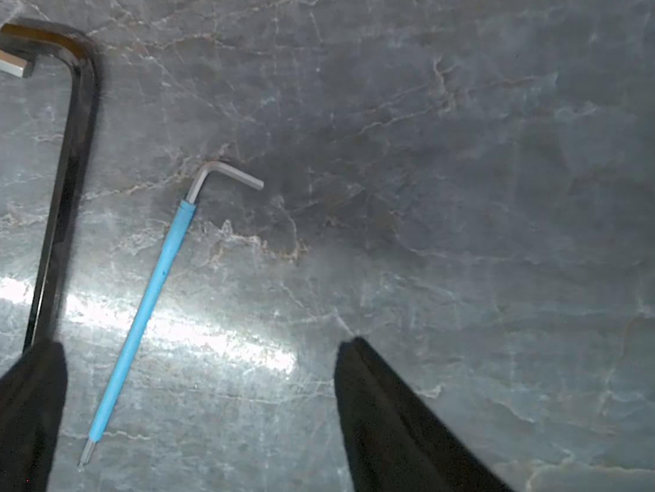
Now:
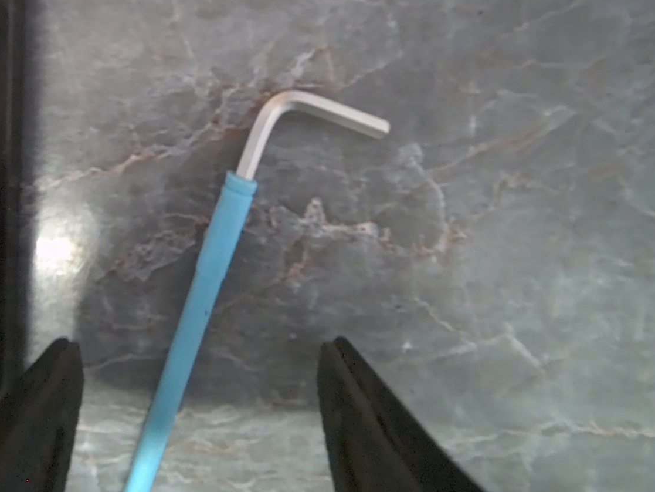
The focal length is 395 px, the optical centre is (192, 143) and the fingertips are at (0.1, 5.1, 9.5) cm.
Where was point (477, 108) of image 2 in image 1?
[312, 180]
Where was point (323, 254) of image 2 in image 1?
[231, 251]
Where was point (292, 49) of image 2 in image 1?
[219, 141]
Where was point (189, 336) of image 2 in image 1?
[154, 289]
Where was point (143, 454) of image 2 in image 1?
[121, 362]
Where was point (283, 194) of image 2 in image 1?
[211, 215]
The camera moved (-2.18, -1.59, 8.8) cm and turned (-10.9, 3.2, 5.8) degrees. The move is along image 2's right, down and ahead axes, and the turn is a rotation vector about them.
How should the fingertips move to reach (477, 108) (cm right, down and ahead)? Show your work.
In image 1: (312, 180)
Lens distortion: small
With the camera's turn undone = (312, 180) rotated by (10.9, -3.2, -5.8) degrees = (288, 94)
Shift in x = 288 - 477 = -189 px
Pixels from centre = 288 - 192 = 96 px
Depth = (focal length * move right - pixels from centre * move ahead) / shift = (395 * (-2.18) - 96 * 8.8) / (-189) = (-861.1 - 844.8) / (-189) = -1705.9 / (-189) = 9.0 cm
Right of the camera = (x - centre x) * depth / focal length = (477 - 192) * 9.0 / 395 = 6.5 cm
Down from the camera = (y - centre y) * depth / focal length = (108 - 143) * 9.0 / 395 = -0.8 cm
Offset = (right, down, depth) - fingertips = (6.5, -0.8, 9.0) - (0.1, 5.1, 9.5) = (6.4, -5.9, -0.5) cm
Would the fingertips close on that exact spot? no
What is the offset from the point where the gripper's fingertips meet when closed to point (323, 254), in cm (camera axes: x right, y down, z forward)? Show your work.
In image 1: (231, 251)
Lens distortion: small
With the camera's turn undone = (231, 251) rotated by (10.9, -3.2, -5.8) degrees = (215, 170)
Shift in x = 215 - 323 = -108 px
Pixels from centre = 215 - 192 = 23 px
Depth = (focal length * move right - pixels from centre * move ahead) / shift = (395 * (-2.18) - 23 * 8.8) / (-108) = (-861.1 - 202.4) / (-108) = -1063.5 / (-108) = 9.8 cm
Right of the camera ~ 3.3 cm
Down from the camera ~ 2.6 cm
Offset = (right, down, depth) - fingertips = (3.3, 2.6, 9.8) - (0.1, 5.1, 9.5) = (3.2, -2.5, 0.3) cm
Would the fingertips close on that exact spot? no
